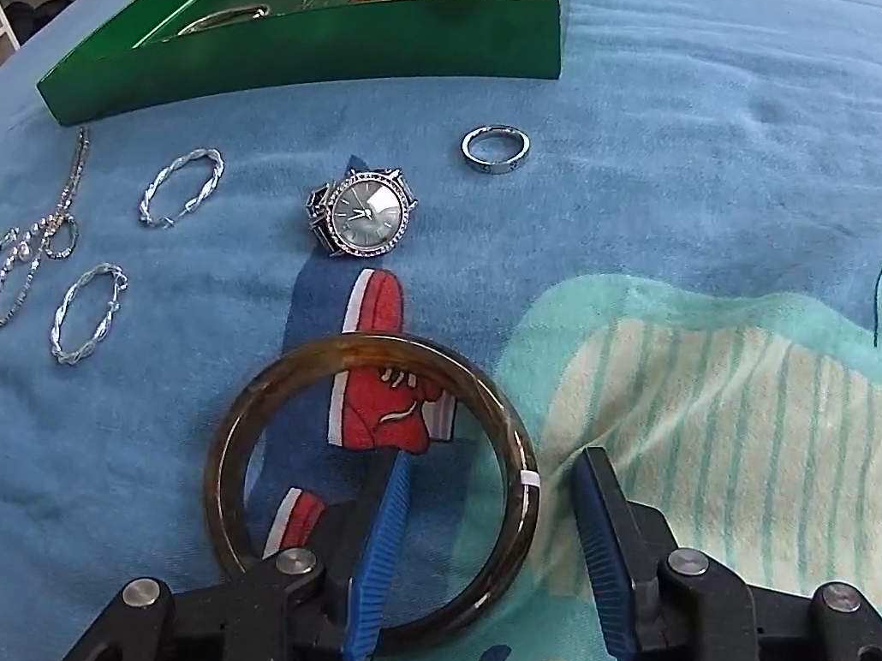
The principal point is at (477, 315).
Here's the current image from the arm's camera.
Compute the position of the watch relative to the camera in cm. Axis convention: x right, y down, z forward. -3.8, -3.0, 14.3
